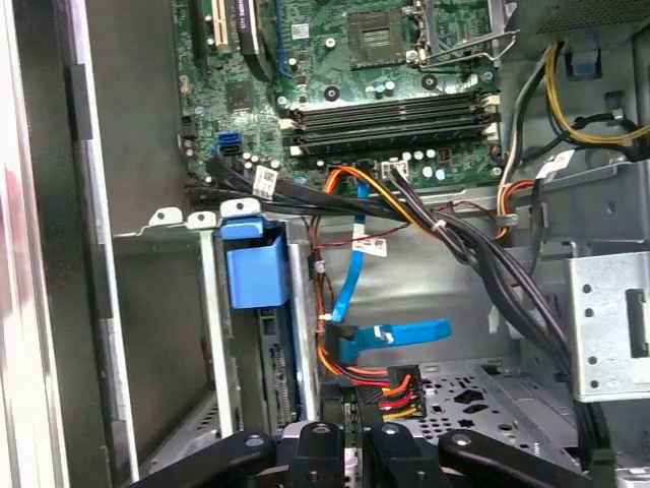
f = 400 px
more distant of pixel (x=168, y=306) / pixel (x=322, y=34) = Pixel (x=322, y=34)
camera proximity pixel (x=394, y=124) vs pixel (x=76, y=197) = Pixel (x=76, y=197)
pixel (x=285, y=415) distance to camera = 0.18 metres
